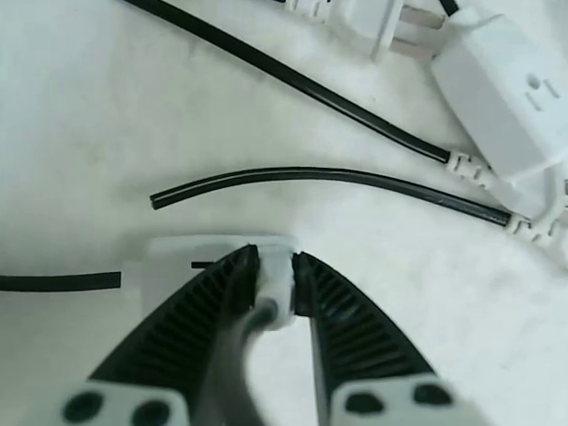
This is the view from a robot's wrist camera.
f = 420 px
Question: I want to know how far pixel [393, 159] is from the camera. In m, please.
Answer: Somewhere near 0.138 meters.

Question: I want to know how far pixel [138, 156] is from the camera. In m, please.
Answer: Somewhere near 0.130 meters.

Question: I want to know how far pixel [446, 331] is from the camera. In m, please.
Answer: Somewhere near 0.145 meters.

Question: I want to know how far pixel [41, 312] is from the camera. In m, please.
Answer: Somewhere near 0.127 meters.

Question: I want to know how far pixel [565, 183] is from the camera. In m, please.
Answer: Somewhere near 0.139 meters.

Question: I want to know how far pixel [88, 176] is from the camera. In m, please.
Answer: Somewhere near 0.127 meters.

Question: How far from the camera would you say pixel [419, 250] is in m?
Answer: 0.142 meters from the camera.

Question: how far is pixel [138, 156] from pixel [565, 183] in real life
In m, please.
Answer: Straight line: 0.138 meters.

